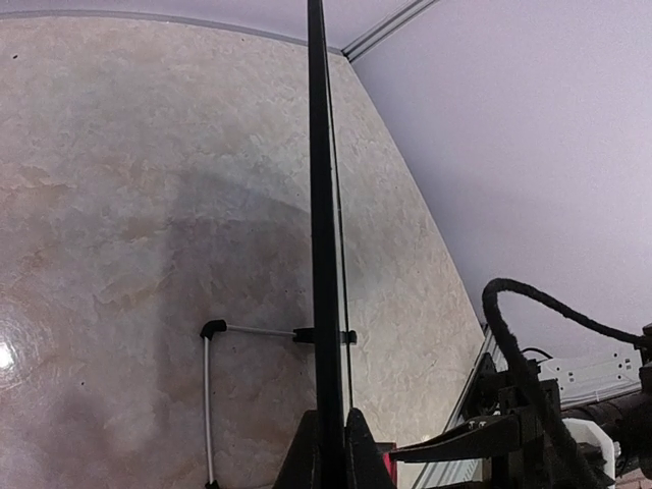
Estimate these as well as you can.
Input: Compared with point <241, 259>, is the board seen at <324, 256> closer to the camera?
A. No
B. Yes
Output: B. Yes
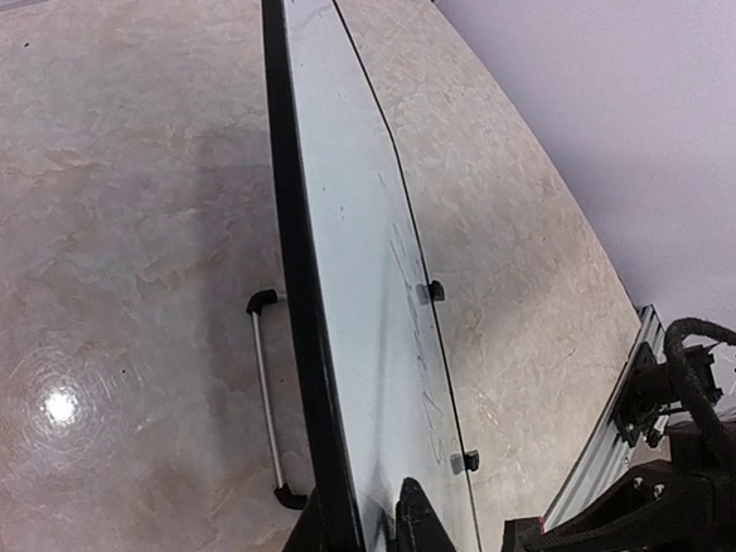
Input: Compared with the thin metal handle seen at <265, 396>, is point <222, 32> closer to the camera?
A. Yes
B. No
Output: B. No
